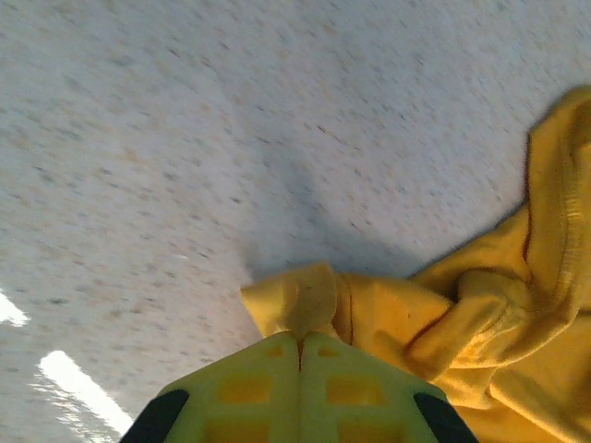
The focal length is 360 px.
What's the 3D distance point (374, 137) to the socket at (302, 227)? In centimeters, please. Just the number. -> not in this picture
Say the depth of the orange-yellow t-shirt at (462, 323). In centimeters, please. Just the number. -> 20.3
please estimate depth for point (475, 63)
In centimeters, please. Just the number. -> 23.6
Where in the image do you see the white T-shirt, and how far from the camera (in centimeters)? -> not in view
